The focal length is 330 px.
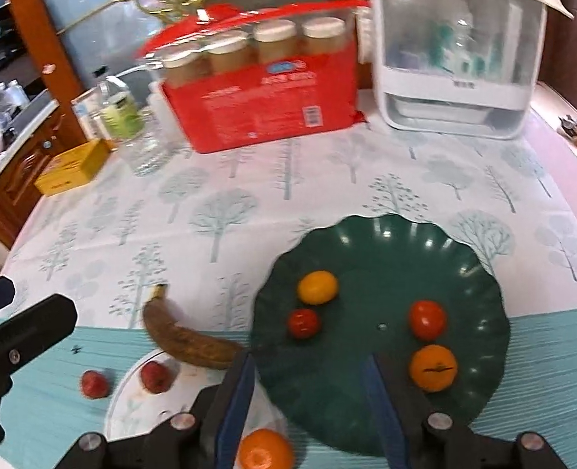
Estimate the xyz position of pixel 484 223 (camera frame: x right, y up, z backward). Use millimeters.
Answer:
(237, 20, -340)

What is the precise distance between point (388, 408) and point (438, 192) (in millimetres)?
366

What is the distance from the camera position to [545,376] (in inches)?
8.39

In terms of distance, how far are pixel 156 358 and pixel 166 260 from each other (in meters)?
0.131

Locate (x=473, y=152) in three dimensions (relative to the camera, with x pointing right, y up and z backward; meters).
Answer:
(0.279, 0.134, -0.427)

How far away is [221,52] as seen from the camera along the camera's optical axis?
387 mm

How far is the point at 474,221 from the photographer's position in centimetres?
34.5

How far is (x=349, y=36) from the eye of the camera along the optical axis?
1.295 ft

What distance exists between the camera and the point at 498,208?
352 millimetres

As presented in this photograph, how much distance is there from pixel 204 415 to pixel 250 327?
21.2cm

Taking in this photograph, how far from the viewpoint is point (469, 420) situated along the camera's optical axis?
0.627ft

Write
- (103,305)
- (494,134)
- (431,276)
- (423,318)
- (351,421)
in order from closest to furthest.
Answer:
1. (351,421)
2. (423,318)
3. (431,276)
4. (103,305)
5. (494,134)

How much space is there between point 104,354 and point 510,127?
2.213ft

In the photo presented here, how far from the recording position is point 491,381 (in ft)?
0.681

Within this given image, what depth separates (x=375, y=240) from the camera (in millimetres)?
332

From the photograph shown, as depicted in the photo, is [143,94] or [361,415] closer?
[361,415]

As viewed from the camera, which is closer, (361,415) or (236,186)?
(361,415)
